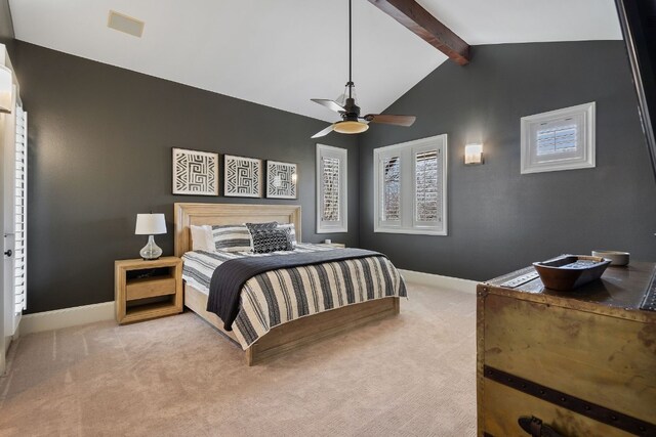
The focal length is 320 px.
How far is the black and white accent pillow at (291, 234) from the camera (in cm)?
449.0
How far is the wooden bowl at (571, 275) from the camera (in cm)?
110.9
